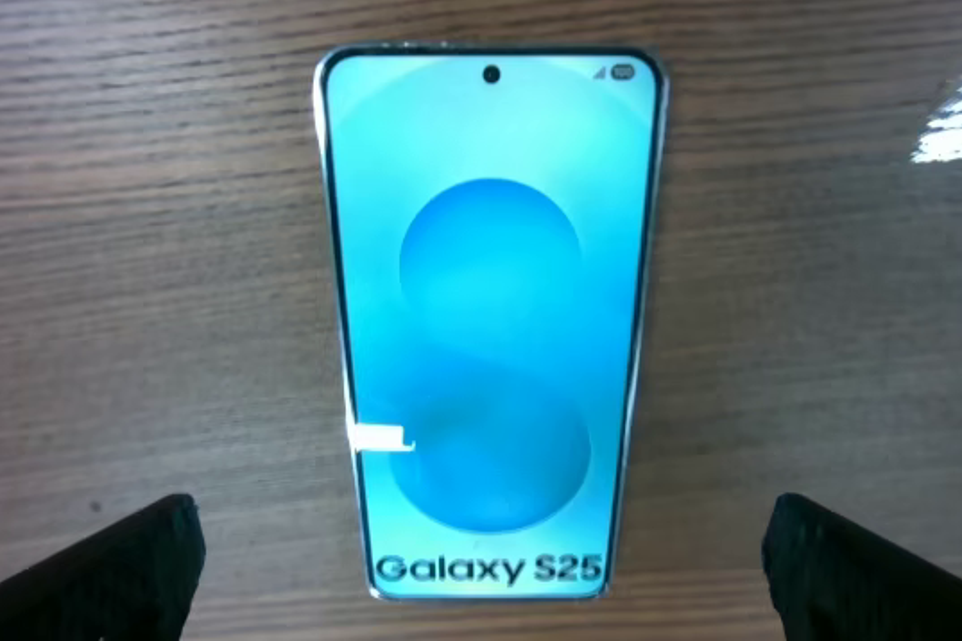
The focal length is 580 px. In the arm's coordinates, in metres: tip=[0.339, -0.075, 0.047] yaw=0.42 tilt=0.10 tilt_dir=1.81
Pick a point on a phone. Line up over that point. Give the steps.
Phone: at (488, 319)
Spot straight below the gripper: (481, 375)
Gap right in the picture ≈ 0.002 m
Gap up in the picture ≈ 0.015 m
Picture right, in the arm's axes = (cos(yaw), sin(yaw)) = (cos(0.42), sin(0.42)) = (0.913, 0.408)
Picture up, in the arm's axes = (-sin(yaw), cos(yaw)) = (-0.408, 0.913)
Move = gap right × picture right + gap up × picture up = 0.002 × (0.913, 0.408) + 0.015 × (-0.408, 0.913) = (-0.004, 0.015) m
Target = tip + move = (0.339, -0.075) + (-0.004, 0.015) = (0.335, -0.060) m
Length of the move = √((-0.004)² + 0.015²) = 0.016 m
Already lined up (within 0.02 m)? 0.016 < 0.02, so yes
